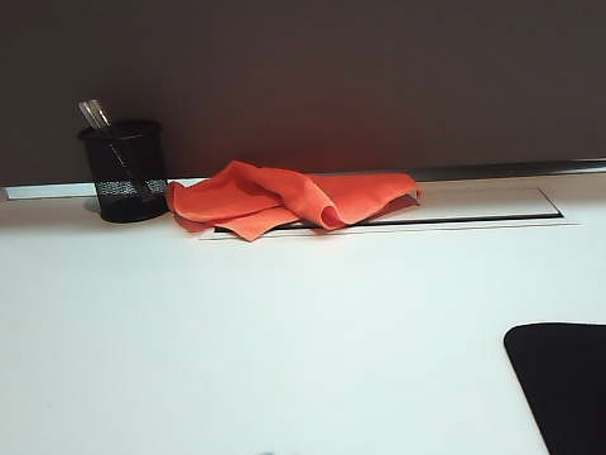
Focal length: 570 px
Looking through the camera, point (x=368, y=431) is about 0.333 metres away.
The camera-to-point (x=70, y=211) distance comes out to 0.729 metres.
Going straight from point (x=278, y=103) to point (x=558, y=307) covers 0.395 metres.
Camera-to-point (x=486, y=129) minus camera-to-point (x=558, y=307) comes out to 0.244 metres.
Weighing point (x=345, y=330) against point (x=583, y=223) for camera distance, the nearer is point (x=345, y=330).
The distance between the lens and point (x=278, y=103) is 0.682 metres.
